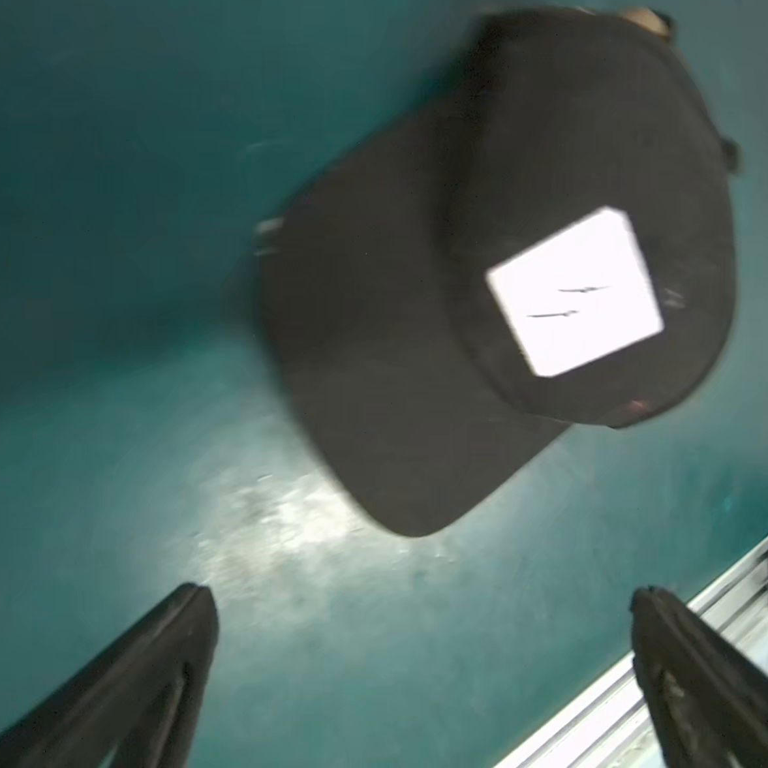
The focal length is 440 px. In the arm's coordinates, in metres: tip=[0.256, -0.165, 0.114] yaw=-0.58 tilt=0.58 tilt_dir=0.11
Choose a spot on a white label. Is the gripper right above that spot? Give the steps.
White label: pixel (574, 293)
Spot straight below the gripper: (311, 465)
Offset right in the picture ~ 0.088 m
Offset up in the picture ~ 0.067 m
Picture right, in the arm's axes = (cos(yaw), sin(yaw)) = (cos(-0.58), sin(-0.58)) = (0.836, -0.548)
Picture up, in the arm's axes = (-sin(yaw), cos(yaw)) = (0.548, 0.836)
Move = offset right * picture right + offset up * picture up = 0.088 * (0.836, -0.548) + 0.067 * (0.548, 0.836) = (0.110, 0.008) m
New position = tip + move = (0.256, -0.165) + (0.110, 0.008) = (0.366, -0.157) m
Distance to move = sqrt(0.110**2 + 0.008**2) = 0.110 m
Lined up (within 0.02 m)? 0.110 >= 0.02, so no
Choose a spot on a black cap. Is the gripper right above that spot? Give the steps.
Black cap: pixel (500, 282)
Spot straight below the gripper: (311, 465)
Offset right in the picture ~ 0.066 m
Offset up in the picture ~ 0.071 m
Picture right, in the arm's axes = (cos(yaw), sin(yaw)) = (cos(-0.58), sin(-0.58)) = (0.836, -0.548)
Picture up, in the arm's axes = (-sin(yaw), cos(yaw)) = (0.548, 0.836)
Move = offset right * picture right + offset up * picture up = 0.066 * (0.836, -0.548) + 0.071 * (0.548, 0.836) = (0.094, 0.023) m
New position = tip + move = (0.256, -0.165) + (0.094, 0.023) = (0.350, -0.142) m
Distance to move = sqrt(0.094**2 + 0.023**2) = 0.097 m
Lined up (within 0.02 m)? 0.097 >= 0.02, so no
